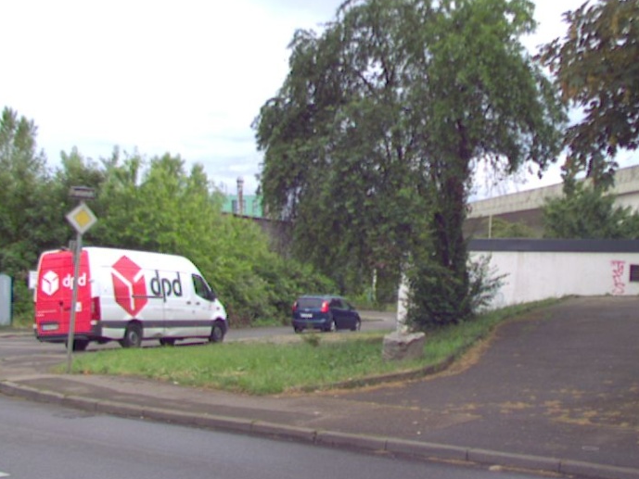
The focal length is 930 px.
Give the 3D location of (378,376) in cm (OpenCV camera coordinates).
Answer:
(88, 196, 1344)

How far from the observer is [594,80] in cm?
834

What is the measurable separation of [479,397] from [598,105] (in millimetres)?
4609

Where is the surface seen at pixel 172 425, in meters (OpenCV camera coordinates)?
(-1.84, 2.27, 11.58)

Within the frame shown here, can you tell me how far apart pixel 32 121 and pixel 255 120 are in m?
28.3

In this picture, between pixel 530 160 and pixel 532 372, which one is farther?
pixel 530 160

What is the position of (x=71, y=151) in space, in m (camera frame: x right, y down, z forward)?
(-12.34, -4.25, 47.27)

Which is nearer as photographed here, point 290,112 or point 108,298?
point 290,112

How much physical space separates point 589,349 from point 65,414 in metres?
7.93

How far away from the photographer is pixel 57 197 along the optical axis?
38608mm

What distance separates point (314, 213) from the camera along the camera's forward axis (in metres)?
16.9

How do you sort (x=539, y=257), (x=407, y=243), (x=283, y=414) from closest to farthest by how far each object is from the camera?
1. (x=283, y=414)
2. (x=407, y=243)
3. (x=539, y=257)

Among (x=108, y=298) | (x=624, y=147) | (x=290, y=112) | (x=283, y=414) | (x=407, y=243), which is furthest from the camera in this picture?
(x=108, y=298)

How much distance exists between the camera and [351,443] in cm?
971

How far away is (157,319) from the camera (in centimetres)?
2508

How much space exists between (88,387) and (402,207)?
234 inches

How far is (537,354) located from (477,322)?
12.4 ft

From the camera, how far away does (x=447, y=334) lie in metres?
17.6

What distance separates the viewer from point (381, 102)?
55.3 ft

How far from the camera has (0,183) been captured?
38.6m

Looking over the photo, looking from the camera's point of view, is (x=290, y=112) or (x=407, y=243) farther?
(x=290, y=112)

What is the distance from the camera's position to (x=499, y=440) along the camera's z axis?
9.35 m

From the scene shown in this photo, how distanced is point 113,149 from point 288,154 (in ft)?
103
